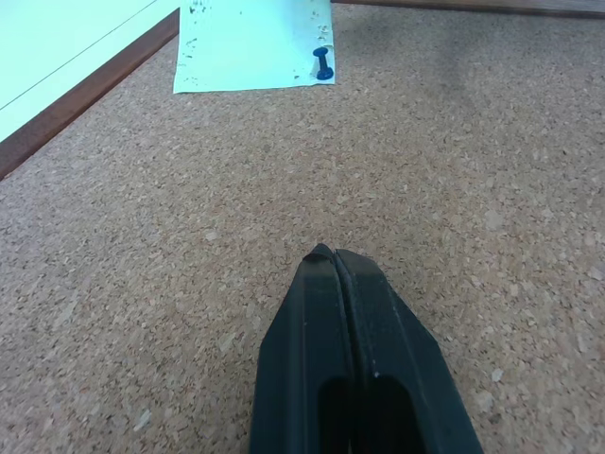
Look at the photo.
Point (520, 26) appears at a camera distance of nineteen centimetres.
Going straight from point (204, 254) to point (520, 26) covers nineteen centimetres.
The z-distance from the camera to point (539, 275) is ten centimetres.
